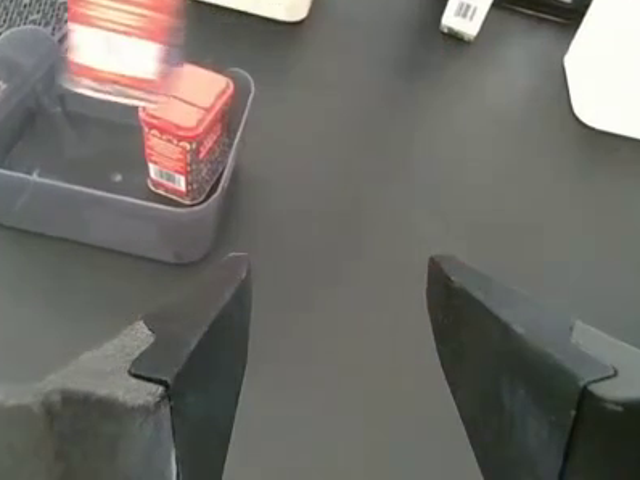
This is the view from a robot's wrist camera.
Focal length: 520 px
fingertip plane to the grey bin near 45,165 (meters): 0.307
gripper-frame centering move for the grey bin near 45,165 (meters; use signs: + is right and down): -0.210, 0.065
